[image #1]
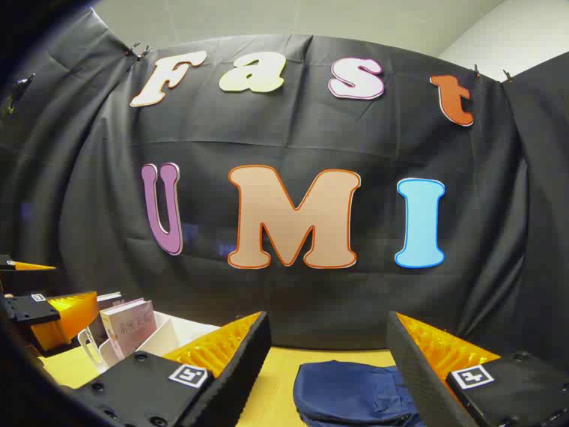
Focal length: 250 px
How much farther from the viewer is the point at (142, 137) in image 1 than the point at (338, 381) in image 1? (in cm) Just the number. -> 21.1
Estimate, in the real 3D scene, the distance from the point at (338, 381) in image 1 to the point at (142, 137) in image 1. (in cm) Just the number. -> 93.1
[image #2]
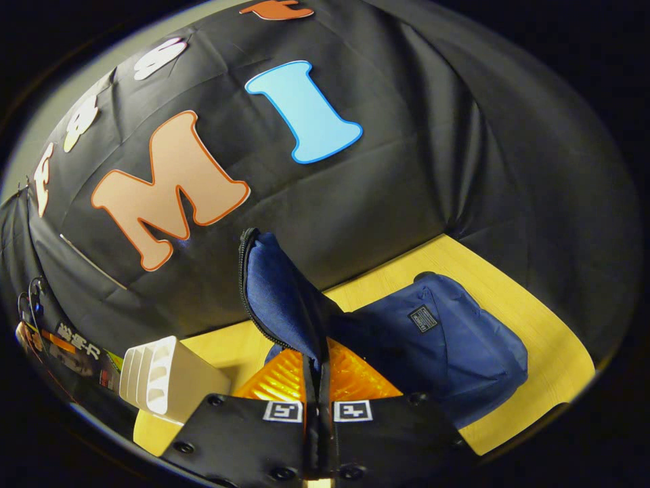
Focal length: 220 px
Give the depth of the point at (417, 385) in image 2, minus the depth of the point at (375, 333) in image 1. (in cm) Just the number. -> -42.2
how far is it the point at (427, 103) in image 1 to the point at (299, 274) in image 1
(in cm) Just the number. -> 75.2
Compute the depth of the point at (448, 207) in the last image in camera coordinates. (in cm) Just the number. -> 49.0
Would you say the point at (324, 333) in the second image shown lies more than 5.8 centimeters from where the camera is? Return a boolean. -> True
